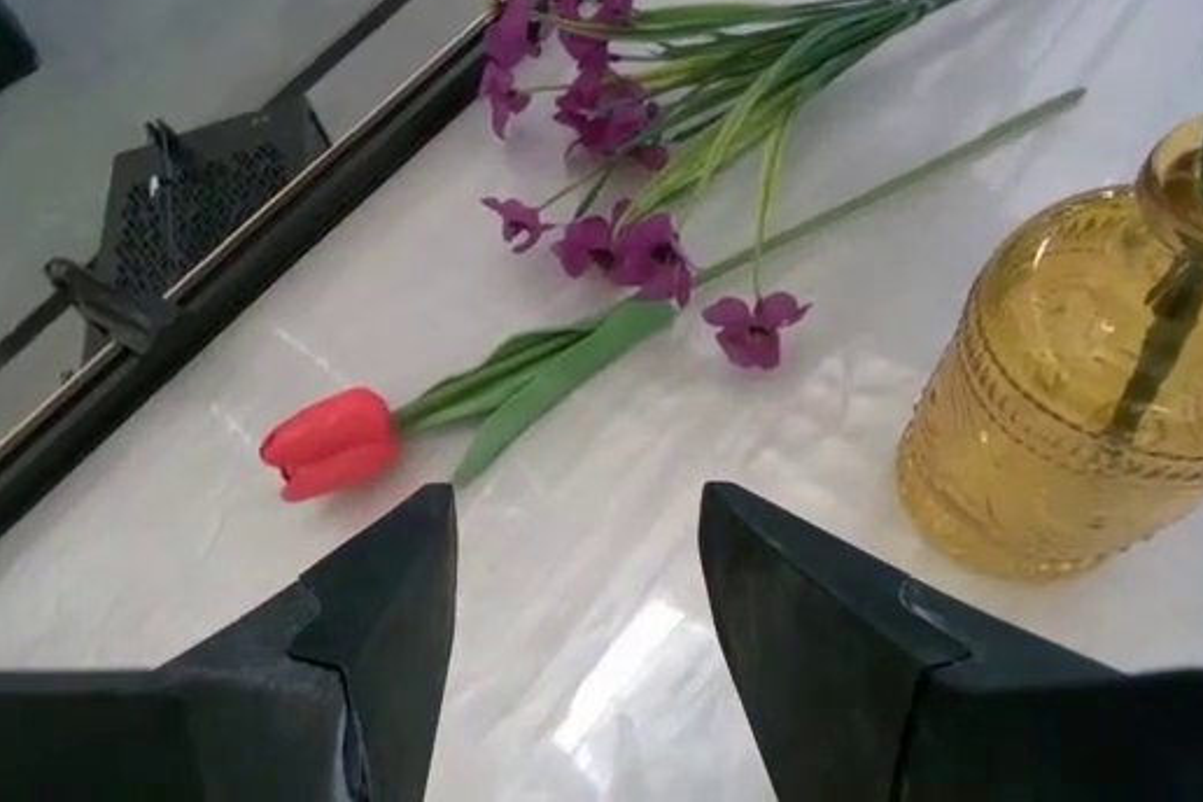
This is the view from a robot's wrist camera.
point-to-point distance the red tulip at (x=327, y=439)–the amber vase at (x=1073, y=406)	21.0 cm
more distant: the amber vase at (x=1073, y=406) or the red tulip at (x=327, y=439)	The red tulip
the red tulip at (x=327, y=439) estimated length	4.4 cm
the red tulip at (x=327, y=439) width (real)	3.1 cm
